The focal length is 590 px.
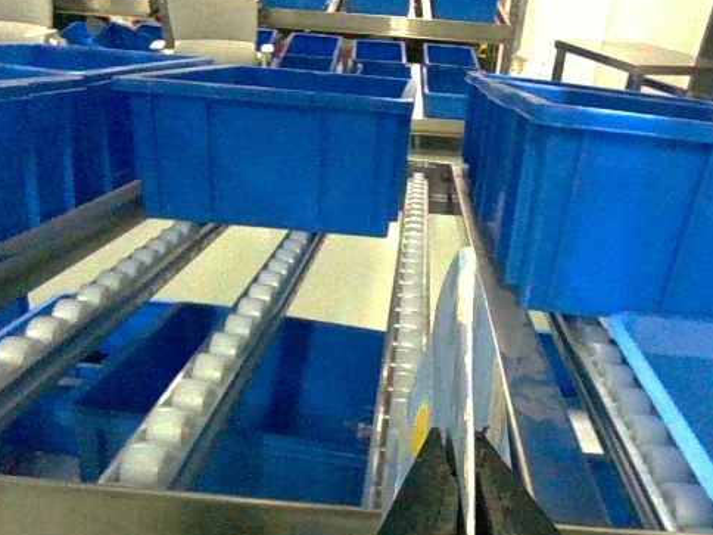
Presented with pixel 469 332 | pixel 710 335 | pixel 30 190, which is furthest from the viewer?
pixel 30 190

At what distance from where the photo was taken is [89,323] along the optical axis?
1.663ft

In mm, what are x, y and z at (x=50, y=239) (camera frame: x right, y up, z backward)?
(-305, 27, -618)

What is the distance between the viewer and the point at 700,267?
1.482 ft

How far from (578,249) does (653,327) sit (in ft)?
0.302

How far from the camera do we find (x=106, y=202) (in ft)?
2.428

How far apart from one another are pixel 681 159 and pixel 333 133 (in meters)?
0.386

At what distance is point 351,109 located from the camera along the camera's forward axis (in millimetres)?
681

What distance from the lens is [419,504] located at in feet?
0.245

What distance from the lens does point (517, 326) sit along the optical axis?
46.3 centimetres

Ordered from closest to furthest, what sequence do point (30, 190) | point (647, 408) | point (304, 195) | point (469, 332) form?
point (469, 332)
point (647, 408)
point (30, 190)
point (304, 195)

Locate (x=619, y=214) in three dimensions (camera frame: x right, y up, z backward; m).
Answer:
(0.202, 0.041, -0.442)

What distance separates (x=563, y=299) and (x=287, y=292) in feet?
0.926

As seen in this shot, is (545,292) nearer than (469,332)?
No

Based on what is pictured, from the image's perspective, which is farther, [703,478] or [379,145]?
[379,145]

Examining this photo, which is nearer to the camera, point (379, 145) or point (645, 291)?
point (645, 291)

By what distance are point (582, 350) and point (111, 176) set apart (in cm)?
60.3

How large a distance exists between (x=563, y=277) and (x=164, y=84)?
482 millimetres

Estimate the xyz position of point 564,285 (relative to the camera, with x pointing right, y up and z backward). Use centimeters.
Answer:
(17.0, -1.4, -46.9)

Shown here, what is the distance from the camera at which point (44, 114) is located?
0.635 m

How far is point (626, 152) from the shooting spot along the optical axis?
423 millimetres

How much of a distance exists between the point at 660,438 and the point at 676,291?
0.529ft

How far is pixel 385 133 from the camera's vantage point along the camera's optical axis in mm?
691
